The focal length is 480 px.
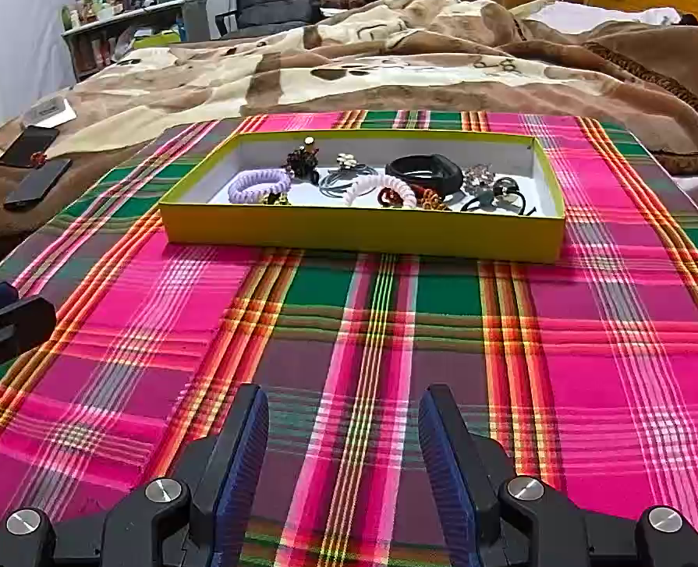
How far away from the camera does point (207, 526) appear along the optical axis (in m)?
0.071

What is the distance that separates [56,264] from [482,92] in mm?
738

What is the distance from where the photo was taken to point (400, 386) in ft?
0.721

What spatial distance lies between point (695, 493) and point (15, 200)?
2.722 feet

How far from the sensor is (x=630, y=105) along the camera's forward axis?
752 mm

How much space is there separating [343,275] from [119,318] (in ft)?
0.470

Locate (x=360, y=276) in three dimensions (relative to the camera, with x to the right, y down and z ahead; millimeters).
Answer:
(7, -4, 292)

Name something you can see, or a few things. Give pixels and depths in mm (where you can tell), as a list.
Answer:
- shallow yellow box (359,231): 302 mm
- lilac coil hair tie (256,184)
- black band (426,168)

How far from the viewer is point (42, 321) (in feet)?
0.498

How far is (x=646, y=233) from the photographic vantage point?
306 mm

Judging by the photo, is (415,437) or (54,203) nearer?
(415,437)

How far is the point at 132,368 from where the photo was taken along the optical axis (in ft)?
0.784

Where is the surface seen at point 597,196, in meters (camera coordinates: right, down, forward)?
(0.207, -0.072, 0.356)

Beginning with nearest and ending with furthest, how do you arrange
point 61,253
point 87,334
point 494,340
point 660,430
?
point 660,430
point 494,340
point 87,334
point 61,253

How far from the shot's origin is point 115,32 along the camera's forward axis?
2176 millimetres

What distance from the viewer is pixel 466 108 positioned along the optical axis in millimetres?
764

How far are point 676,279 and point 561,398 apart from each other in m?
0.142

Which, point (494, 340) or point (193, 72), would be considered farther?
point (193, 72)
